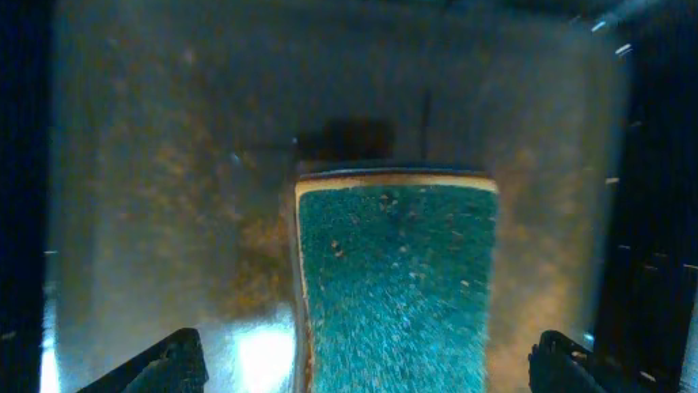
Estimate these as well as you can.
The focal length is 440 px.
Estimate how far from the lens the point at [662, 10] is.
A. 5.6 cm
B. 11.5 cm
B
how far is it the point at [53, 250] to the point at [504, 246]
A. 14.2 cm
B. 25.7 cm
A
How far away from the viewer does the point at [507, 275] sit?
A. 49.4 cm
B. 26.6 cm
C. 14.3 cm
C
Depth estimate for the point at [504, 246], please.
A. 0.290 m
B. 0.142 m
B
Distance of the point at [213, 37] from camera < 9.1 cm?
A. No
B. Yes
A
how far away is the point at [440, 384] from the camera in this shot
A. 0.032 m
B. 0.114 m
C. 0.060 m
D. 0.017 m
B
